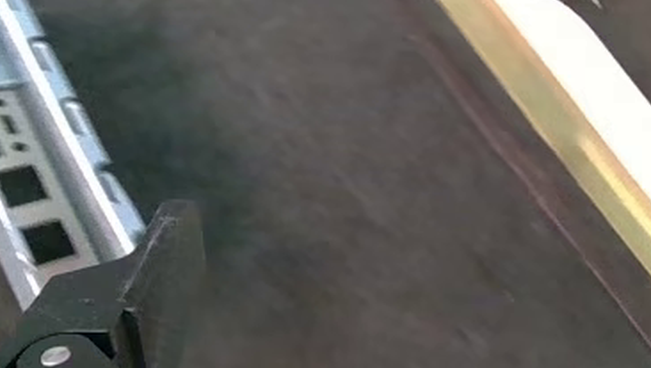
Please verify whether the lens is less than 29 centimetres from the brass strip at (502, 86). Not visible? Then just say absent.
No.

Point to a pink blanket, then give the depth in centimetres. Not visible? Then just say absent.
absent

